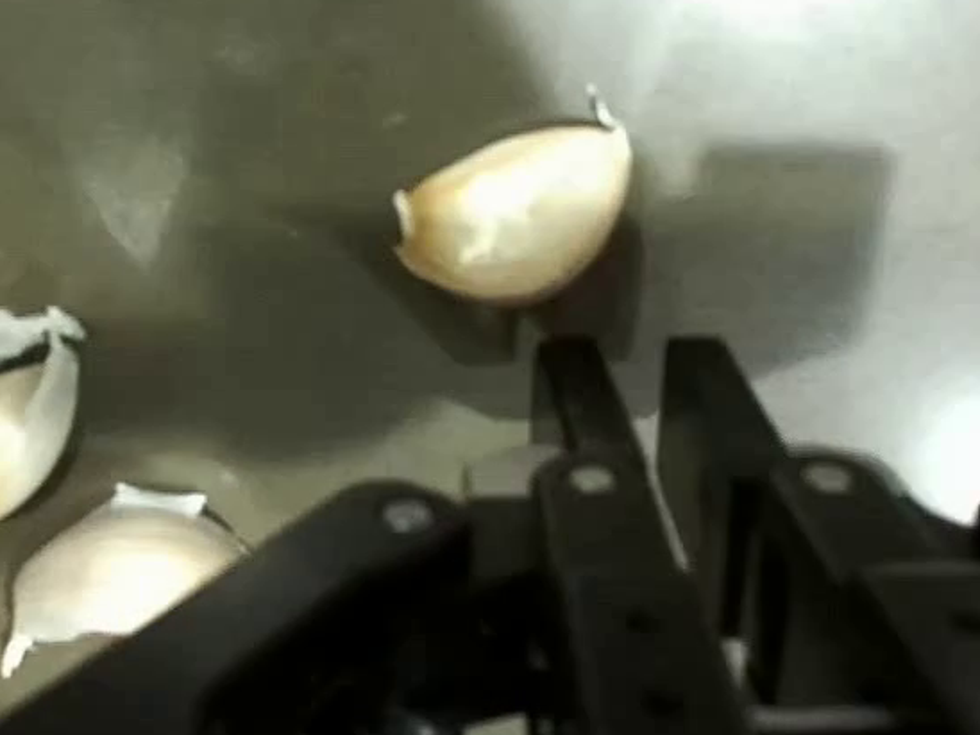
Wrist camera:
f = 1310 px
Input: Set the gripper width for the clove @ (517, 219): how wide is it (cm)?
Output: Probably around 2.2 cm.
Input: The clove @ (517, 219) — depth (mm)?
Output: About 165 mm.
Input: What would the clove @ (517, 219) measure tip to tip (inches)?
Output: Estimated 1.2 in.
